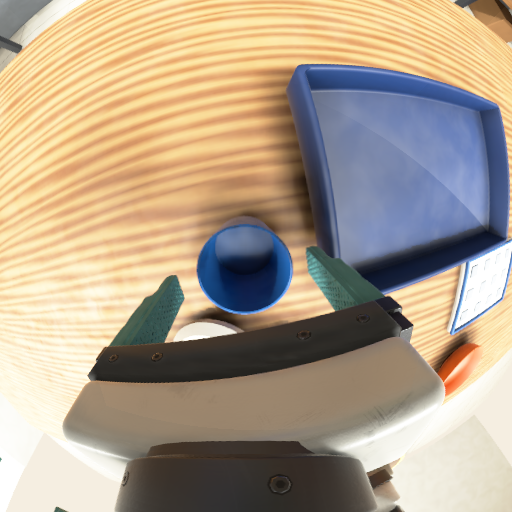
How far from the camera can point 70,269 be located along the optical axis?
218mm

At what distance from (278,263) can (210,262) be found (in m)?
0.059

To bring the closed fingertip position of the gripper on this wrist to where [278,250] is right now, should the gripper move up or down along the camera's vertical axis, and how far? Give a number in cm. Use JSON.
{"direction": "up", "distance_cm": 2.0}

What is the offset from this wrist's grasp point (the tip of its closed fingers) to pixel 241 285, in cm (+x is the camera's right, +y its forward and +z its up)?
(-0.2, 1.7, -1.2)

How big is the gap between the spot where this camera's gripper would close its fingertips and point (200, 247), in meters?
0.062

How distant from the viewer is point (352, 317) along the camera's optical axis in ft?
0.221

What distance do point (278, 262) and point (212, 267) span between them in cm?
5.8

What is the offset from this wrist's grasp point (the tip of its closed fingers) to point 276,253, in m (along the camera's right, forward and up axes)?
(0.030, 0.017, 0.018)

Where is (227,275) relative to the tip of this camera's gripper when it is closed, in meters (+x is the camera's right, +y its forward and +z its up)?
(-0.016, 0.024, -0.003)

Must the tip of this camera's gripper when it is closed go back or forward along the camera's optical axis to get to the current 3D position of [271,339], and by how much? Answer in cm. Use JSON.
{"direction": "back", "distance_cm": 11.8}

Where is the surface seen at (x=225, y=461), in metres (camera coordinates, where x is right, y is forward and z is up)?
(-0.005, 0.025, -0.034)

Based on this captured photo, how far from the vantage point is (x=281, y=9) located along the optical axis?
13.7cm

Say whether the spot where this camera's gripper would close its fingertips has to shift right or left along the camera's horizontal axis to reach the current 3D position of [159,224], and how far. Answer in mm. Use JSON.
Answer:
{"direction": "left", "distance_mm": 87}

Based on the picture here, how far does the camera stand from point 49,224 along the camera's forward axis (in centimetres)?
19.7

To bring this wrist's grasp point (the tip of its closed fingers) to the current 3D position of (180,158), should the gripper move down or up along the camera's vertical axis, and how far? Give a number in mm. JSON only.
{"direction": "up", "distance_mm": 109}

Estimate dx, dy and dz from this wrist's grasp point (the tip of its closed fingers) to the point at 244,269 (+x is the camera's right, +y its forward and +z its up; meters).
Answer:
(0.000, 0.035, 0.002)

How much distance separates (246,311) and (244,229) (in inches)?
3.15

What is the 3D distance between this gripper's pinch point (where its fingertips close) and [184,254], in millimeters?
74

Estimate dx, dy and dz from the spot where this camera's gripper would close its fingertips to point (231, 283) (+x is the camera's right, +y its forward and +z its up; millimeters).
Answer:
(-11, 15, -10)

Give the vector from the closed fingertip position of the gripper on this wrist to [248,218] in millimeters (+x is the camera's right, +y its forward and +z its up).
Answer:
(5, 2, 47)
